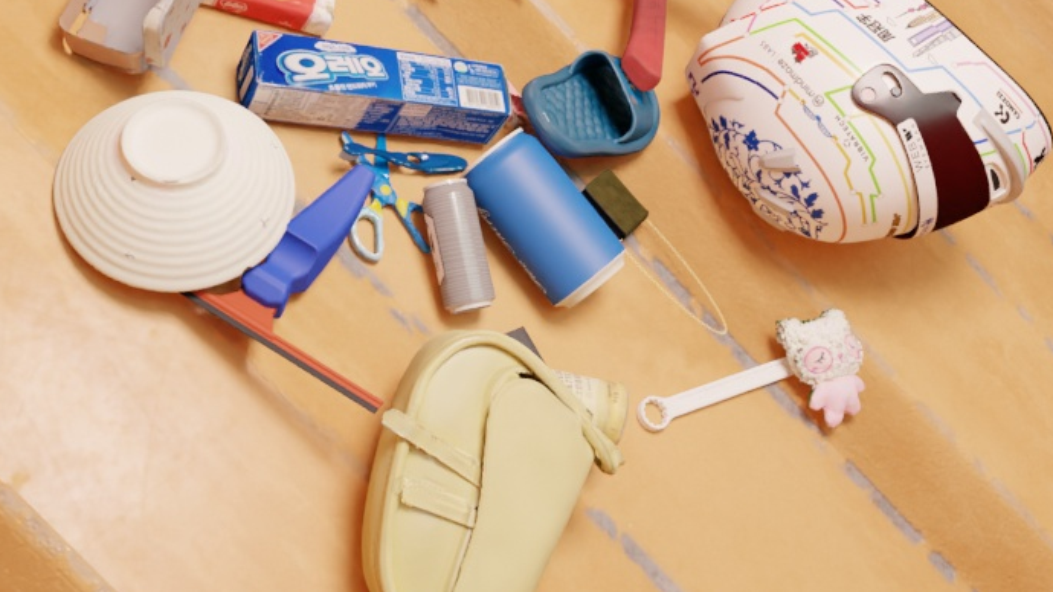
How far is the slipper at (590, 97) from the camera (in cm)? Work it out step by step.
Opposite edges: (521, 102), (658, 102)
Real size across the line of sight ≈ 12.4 cm
Apparent size = 658 − 521 = 137 px
Focal length ≈ 1400 px
Depth = focal length × real size ÷ apparent size = 1400 × 12.4 ÷ 137 = 126.7 cm
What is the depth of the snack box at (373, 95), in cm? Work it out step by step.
Opposite edges: (236, 72), (512, 107)
Real size across the line of sight ≈ 23.4 cm
Apparent size = √((512 − 236)² + (107 − 72)²) = 278 px
Depth = focal length × real size ÷ apparent size = 1400 × 23.4 ÷ 278 = 117.8 cm
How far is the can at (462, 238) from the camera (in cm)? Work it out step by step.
Opposite edges: (442, 180), (471, 312)
Real size across the line of sight ≈ 11.1 cm
Apparent size = √((471 − 442)² + (312 − 180)²) = 135 px
Depth = focal length × real size ÷ apparent size = 1400 × 11.1 ÷ 135 = 115.1 cm
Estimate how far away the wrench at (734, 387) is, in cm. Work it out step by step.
Opposite edges: (638, 402), (860, 395)
Real size across the line of sight ≈ 20.3 cm
Apparent size = √((860 − 638)² + (402 − 395)²) = 222 px
Depth = focal length × real size ÷ apparent size = 1400 × 20.3 ÷ 222 = 128.0 cm
